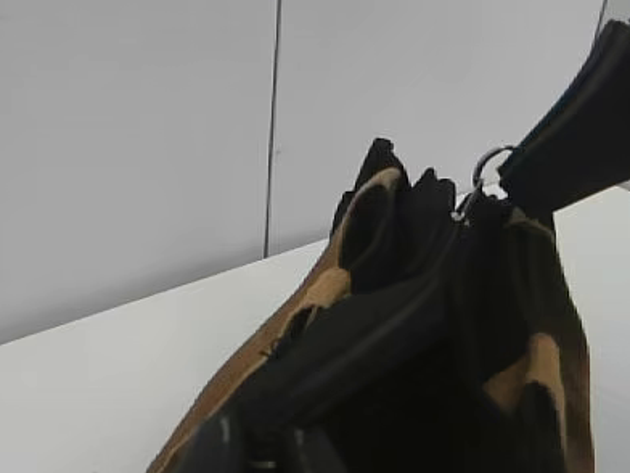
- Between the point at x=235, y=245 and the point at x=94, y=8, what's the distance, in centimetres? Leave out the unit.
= 23.6
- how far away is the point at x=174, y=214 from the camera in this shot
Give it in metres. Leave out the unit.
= 0.606
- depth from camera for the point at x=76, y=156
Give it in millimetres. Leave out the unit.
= 530
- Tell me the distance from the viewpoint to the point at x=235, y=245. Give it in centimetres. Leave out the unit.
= 66.3
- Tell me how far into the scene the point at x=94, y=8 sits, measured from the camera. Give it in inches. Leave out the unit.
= 19.5
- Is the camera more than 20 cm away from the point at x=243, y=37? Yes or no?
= yes
